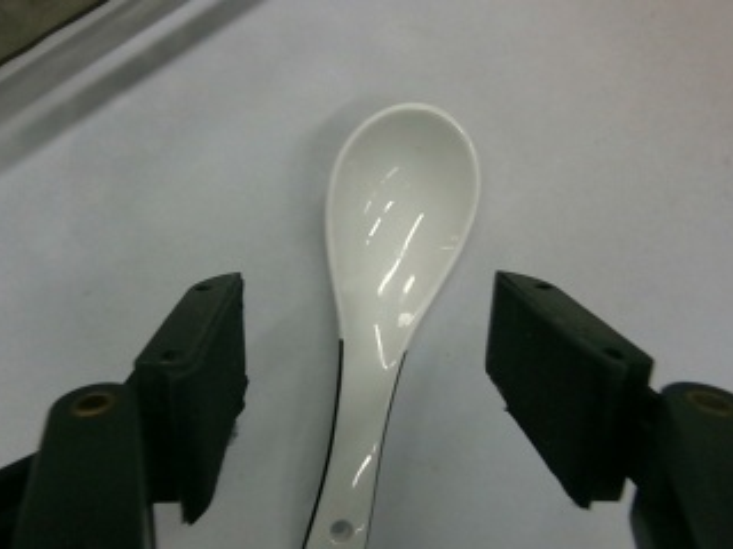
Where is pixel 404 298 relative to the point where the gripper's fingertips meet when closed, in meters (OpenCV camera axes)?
(0.010, 0.001, 0.036)

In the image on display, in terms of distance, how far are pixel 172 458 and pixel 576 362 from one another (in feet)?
0.196

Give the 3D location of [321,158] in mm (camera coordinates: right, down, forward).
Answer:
(-14, -35, 150)

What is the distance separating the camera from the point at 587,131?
16.8 cm

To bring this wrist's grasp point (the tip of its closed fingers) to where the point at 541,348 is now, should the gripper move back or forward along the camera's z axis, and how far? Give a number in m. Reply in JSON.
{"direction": "back", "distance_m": 0.028}

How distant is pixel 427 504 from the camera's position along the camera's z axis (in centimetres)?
14.6

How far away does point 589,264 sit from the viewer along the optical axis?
0.164 meters

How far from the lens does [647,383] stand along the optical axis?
0.231ft

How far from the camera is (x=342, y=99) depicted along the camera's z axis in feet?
0.502

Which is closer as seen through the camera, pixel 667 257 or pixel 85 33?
pixel 85 33

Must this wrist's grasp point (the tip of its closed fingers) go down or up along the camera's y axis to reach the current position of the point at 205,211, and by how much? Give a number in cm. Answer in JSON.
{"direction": "up", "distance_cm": 2.5}

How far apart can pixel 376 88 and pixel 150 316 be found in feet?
0.319

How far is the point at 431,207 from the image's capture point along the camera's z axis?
0.148m

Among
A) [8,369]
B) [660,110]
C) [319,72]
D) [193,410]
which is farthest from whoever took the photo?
[660,110]

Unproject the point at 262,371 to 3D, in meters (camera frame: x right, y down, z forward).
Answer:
(-0.030, 0.028, 0.140)

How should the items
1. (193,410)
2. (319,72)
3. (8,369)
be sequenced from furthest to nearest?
(319,72), (8,369), (193,410)

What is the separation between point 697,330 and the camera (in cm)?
16.9

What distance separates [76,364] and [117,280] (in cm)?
2.6

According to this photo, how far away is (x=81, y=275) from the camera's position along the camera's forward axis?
13.3 cm

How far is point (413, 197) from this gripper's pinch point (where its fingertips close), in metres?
0.044

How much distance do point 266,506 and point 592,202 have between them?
0.137 meters

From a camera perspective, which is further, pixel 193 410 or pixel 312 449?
pixel 312 449

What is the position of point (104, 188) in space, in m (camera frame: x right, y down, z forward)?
(-0.075, -0.025, 0.136)

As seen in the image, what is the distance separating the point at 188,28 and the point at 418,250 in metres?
0.097

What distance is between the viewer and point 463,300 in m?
0.154

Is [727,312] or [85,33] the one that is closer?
[85,33]
